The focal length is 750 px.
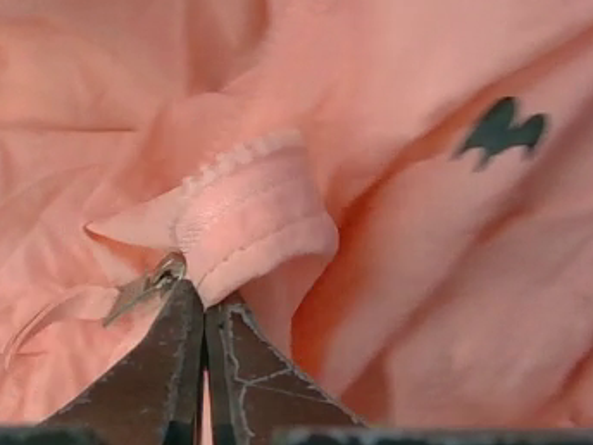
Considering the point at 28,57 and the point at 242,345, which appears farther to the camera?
the point at 28,57

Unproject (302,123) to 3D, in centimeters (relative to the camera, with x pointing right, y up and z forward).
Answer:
(0.1, 2.4, 17.9)

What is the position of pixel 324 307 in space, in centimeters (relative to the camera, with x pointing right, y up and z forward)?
(0.6, -1.9, 16.6)

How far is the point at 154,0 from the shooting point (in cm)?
21.7

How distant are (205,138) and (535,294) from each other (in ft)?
0.32

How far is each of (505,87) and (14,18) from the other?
156mm

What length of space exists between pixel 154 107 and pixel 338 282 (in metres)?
0.09

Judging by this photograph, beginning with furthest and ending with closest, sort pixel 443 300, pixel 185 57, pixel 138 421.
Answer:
1. pixel 185 57
2. pixel 443 300
3. pixel 138 421

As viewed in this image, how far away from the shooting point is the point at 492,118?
152 mm

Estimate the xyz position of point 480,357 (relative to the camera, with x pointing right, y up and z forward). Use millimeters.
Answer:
(41, -31, 178)

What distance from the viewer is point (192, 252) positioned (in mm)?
134

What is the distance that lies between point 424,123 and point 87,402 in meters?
0.09

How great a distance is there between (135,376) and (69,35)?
0.17 metres

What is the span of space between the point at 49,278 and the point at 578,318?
0.15m

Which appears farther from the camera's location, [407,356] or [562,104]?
[407,356]

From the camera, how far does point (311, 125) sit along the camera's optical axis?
0.17 metres

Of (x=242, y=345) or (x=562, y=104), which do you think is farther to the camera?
(x=562, y=104)

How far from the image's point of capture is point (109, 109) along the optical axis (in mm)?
234

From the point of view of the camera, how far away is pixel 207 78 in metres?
0.22

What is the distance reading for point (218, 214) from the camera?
133 millimetres

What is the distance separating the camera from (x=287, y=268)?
0.14 meters

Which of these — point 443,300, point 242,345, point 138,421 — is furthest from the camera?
point 443,300

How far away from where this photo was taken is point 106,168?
0.23 m
